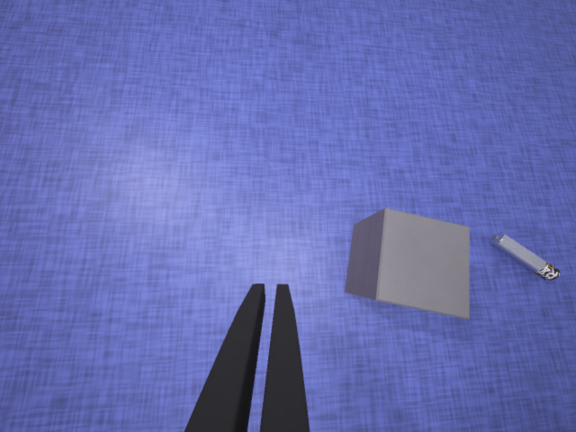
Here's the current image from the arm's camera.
So how far away from us is the battery near [525, 256] in this picture in inches?
Answer:
6.2
Work out whether point [417, 368] or the cube near [410, 262] is the more distant one.
Answer:
point [417, 368]
How far does the camera sit from point [134, 62] in inches?
Answer:
7.0
Estimate depth: point [529, 209]. Answer in inches.
Answer:
7.0
